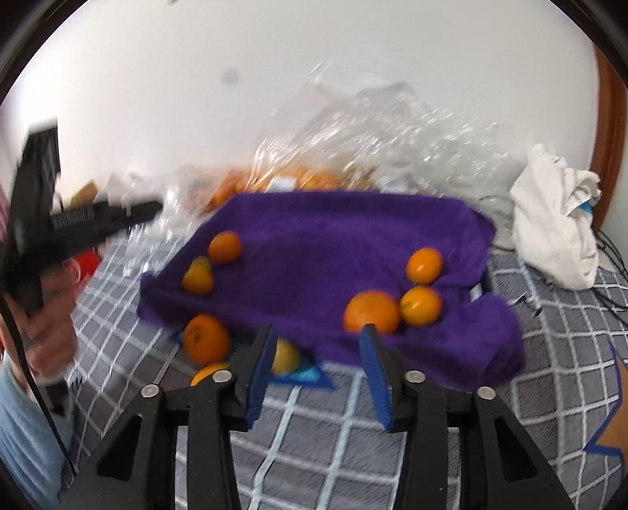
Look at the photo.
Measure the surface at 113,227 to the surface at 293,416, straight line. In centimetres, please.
about 21.0 cm
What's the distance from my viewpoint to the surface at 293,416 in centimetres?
about 14.8 cm
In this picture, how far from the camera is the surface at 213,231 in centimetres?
about 31.6 cm
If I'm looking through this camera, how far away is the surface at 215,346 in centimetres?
about 17.4 cm
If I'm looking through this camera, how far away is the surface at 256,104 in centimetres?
about 39.0 cm
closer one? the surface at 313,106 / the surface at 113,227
the surface at 113,227
